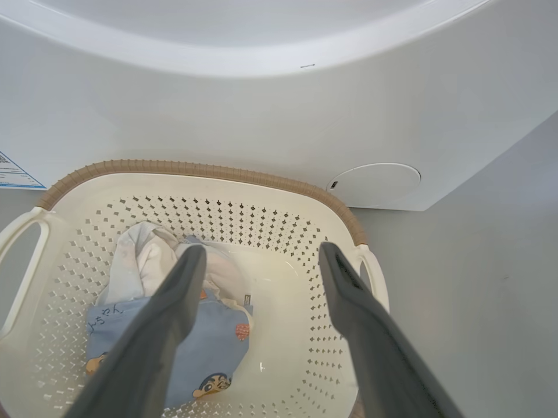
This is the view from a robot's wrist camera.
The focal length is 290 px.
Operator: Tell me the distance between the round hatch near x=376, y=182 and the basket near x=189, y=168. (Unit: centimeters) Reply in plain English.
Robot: 20.8 cm or so.
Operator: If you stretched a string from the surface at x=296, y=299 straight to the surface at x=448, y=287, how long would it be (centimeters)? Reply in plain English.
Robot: It's about 20.2 cm.
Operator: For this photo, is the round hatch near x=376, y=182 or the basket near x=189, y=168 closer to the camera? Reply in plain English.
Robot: The basket, it seems.
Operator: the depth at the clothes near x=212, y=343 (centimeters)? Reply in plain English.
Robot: It's roughly 27.7 cm from the lens.
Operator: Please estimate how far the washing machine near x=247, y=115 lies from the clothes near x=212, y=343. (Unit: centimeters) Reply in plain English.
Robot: ~21.5 cm
